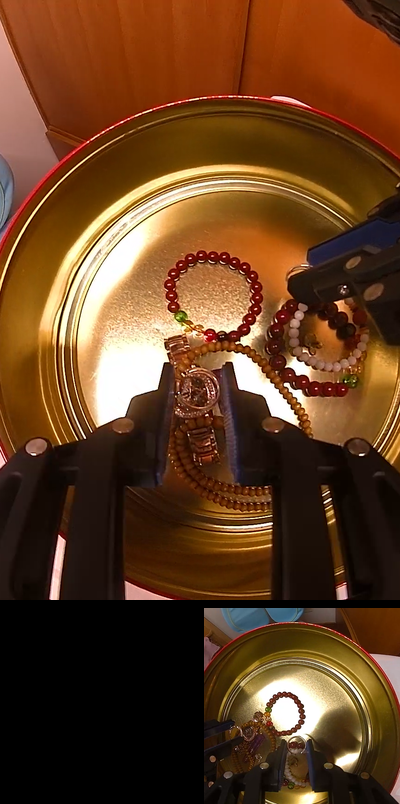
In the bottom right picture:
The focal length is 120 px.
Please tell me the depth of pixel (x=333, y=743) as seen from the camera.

13.9 cm

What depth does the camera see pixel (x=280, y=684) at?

16.3 cm

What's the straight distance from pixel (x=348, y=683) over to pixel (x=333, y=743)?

7.4 cm

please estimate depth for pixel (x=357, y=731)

13.1 cm

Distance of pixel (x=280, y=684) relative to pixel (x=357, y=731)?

11.8 cm

